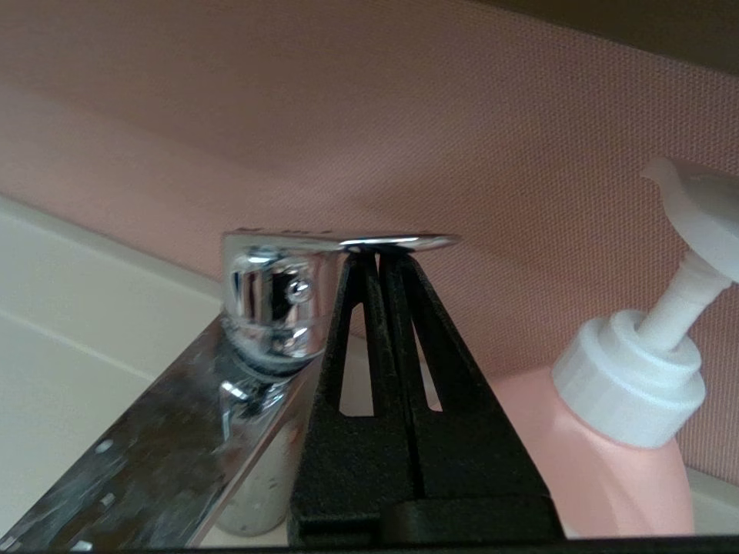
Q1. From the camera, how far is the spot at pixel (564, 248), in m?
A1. around 0.230 metres

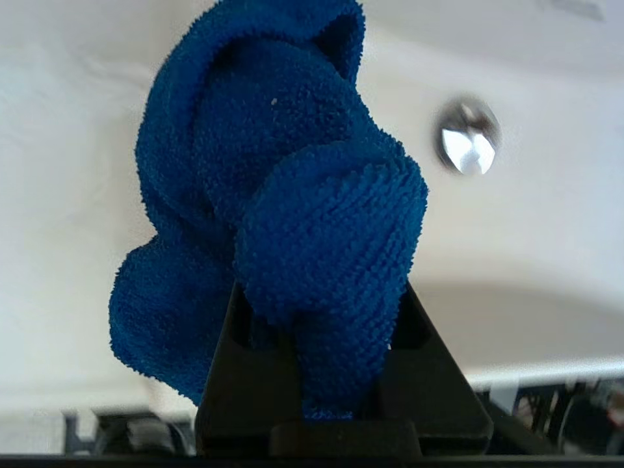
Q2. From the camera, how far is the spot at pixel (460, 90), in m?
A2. around 0.464 metres

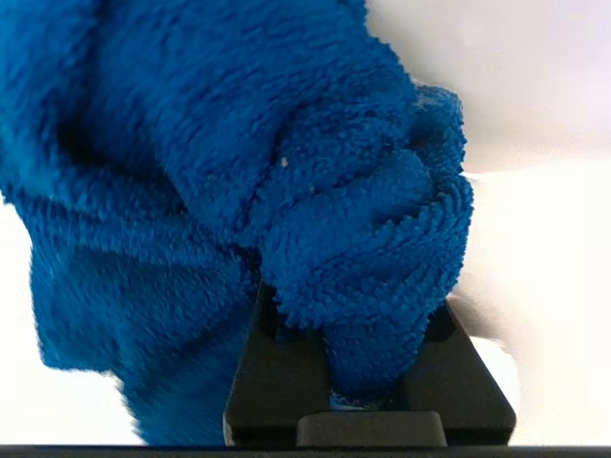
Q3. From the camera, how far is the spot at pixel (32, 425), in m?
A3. around 0.165 metres

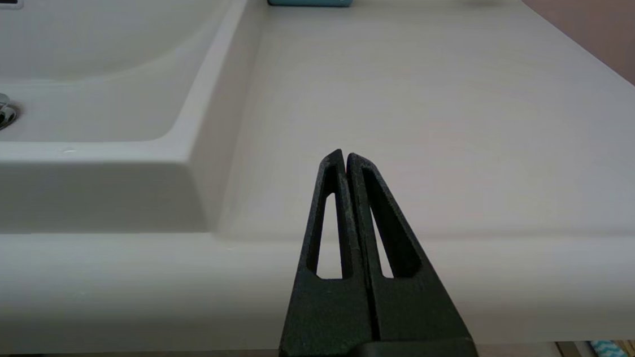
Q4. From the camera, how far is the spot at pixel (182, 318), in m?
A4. around 0.211 metres

